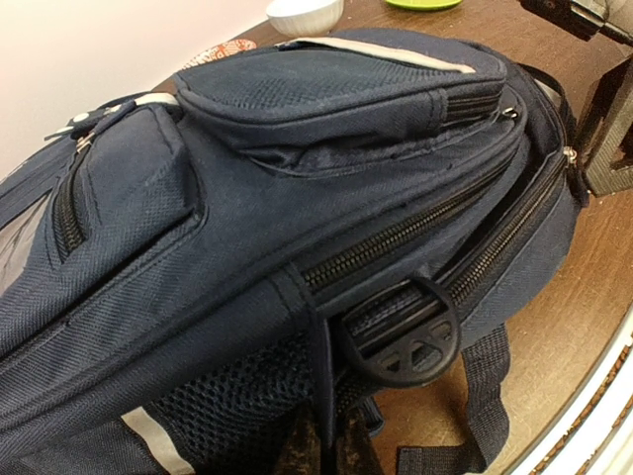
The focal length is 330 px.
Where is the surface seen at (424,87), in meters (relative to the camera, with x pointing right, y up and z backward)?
(0.034, 0.055, -0.102)

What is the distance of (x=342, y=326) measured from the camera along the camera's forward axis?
9.1 cm

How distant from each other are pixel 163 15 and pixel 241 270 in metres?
0.613

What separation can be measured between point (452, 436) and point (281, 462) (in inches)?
6.69

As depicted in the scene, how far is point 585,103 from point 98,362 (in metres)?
0.482

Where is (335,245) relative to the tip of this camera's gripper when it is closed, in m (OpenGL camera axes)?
(0.002, 0.054, -0.001)

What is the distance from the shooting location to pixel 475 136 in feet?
0.398

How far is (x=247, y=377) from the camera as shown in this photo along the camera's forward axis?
86 mm

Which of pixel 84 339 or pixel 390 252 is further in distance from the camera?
pixel 390 252

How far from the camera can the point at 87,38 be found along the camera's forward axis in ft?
1.263

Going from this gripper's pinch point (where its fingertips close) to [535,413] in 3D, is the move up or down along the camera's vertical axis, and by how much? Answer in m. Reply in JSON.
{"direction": "down", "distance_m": 0.060}

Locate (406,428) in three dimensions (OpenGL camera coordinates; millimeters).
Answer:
(54, -119, -193)

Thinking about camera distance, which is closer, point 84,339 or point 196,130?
point 84,339

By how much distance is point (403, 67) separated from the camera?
0.115m

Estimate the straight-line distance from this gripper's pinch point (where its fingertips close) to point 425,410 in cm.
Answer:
13.4

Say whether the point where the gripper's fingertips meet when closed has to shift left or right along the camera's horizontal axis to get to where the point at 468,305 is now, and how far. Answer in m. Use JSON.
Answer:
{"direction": "right", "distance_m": 0.048}

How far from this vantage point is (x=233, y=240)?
0.085 meters

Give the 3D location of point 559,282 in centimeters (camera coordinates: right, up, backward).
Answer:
(18.3, -2.7, -21.5)

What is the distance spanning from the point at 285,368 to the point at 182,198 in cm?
5.5

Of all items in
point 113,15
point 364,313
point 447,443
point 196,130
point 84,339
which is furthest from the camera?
point 113,15

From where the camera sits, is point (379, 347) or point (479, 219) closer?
point (379, 347)

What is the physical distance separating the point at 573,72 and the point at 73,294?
0.537m

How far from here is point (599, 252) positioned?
0.215 metres

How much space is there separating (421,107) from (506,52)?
1.319 feet

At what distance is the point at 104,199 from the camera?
86 millimetres

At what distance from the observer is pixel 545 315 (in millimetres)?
207

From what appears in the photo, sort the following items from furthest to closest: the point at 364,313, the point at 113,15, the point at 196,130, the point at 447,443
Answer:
the point at 113,15
the point at 447,443
the point at 196,130
the point at 364,313
